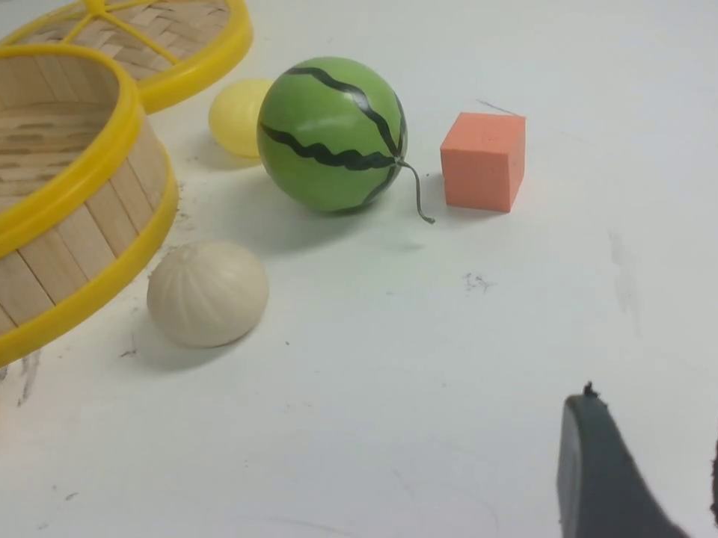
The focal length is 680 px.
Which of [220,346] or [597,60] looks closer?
[220,346]

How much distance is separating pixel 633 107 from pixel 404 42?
0.183 meters

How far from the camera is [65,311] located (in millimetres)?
336

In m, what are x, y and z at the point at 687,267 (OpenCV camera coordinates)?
(0.147, -0.001, 0.298)

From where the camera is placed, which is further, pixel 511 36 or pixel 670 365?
pixel 511 36

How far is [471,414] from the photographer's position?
0.266m

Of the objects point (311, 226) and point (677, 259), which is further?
point (311, 226)

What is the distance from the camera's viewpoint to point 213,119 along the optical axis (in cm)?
41.3

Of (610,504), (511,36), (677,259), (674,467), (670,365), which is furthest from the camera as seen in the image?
(511,36)

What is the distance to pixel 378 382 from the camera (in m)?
0.285

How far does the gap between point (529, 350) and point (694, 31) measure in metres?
0.287

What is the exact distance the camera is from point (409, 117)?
42.7 cm

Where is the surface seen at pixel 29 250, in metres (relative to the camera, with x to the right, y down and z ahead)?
(-0.146, -0.008, 0.312)

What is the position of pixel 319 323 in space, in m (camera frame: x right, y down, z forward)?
(-0.018, 0.026, 0.315)

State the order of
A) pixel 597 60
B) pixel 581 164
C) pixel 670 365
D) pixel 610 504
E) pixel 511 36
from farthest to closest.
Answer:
pixel 511 36, pixel 597 60, pixel 581 164, pixel 670 365, pixel 610 504

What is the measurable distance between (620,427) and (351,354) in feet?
0.377

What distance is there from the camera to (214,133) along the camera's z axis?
1.367 feet

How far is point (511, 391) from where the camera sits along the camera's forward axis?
10.60 inches

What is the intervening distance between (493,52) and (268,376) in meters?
0.290

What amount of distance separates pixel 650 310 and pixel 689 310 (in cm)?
1.6

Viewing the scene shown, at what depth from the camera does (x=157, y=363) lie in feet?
1.038

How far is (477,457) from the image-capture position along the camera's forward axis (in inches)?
9.92

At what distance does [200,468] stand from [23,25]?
0.539 metres
